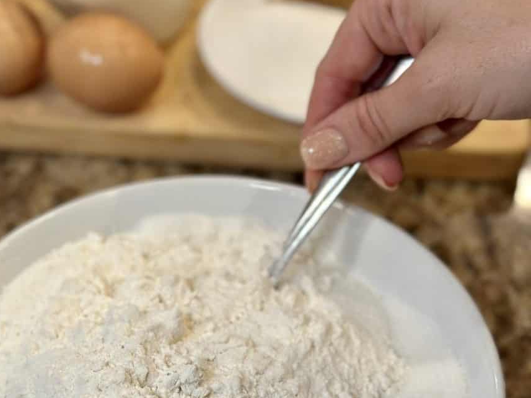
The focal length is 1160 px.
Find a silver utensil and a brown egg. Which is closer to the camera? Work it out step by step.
Silver utensil: pixel (324, 195), depth ≈ 44.9 cm
Brown egg: pixel (105, 61), depth ≈ 54.9 cm
Depths: 44.9 < 54.9
Closer to the camera: silver utensil
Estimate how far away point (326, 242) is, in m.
0.469
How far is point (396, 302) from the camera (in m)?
0.455
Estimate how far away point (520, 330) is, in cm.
49.8
